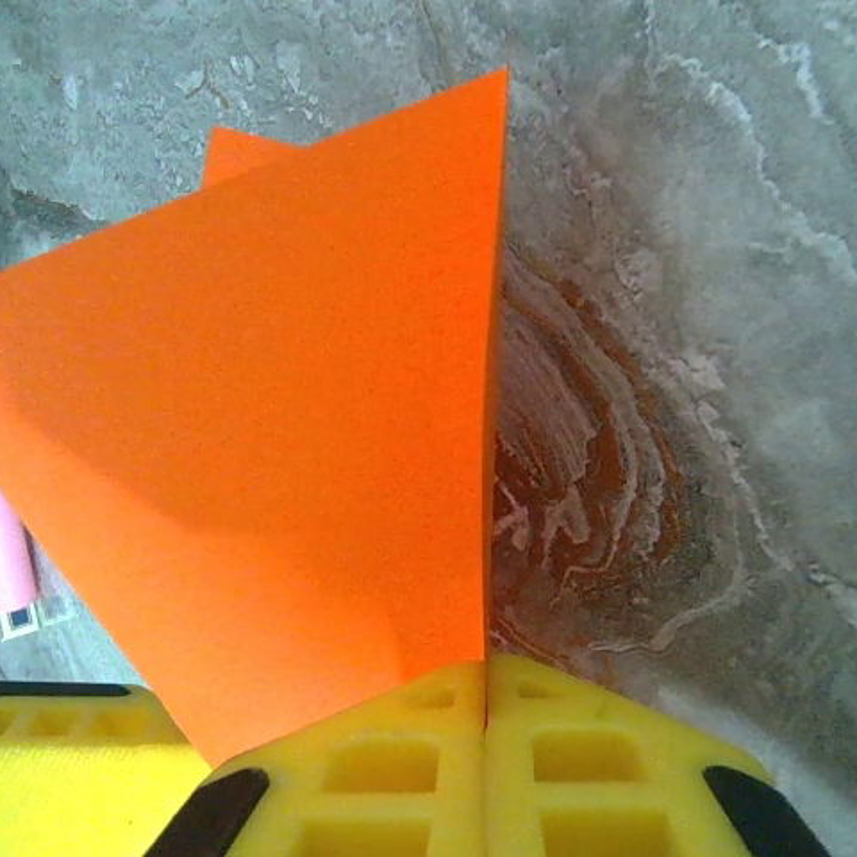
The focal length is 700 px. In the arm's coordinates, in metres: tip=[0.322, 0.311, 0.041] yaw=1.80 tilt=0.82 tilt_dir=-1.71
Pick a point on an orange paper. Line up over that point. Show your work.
Orange paper: pixel (224, 397)
Spot straight below the gripper: (589, 635)
Gap right in the image ≈ -0.041 m
Gap up in the image ≈ 0.038 m
Image right, in the arm's axes = (cos(yaw), sin(yaw)) = (cos(1.80), sin(1.80)) = (-0.227, 0.974)
Image up, in the arm's axes = (-sin(yaw), cos(yaw)) = (-0.974, -0.227)
Move = gap right × image right + gap up × image up = -0.041 × (-0.227, 0.974) + 0.038 × (-0.974, -0.227) = (-0.028, -0.049) m
New position = tip + move = (0.322, 0.311) + (-0.028, -0.049) = (0.294, 0.262) m
Length of the move = √((-0.028)² + (-0.049)²) = 0.056 m
Lined up to begin with (within 0.02 m)? 0.056 ≥ 0.02, so no
